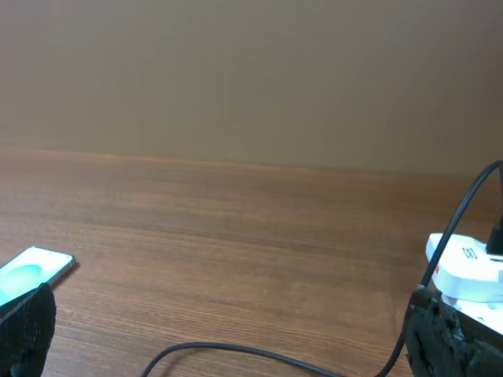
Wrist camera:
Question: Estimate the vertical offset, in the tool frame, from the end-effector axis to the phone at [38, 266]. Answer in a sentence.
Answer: The TCP, moving up or down in the gripper frame to center on the phone at [38, 266], needs to go 17.5 centimetres down.

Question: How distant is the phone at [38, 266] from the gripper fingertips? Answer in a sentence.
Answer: The phone at [38, 266] lies roughly 35.6 centimetres from the fingertips.

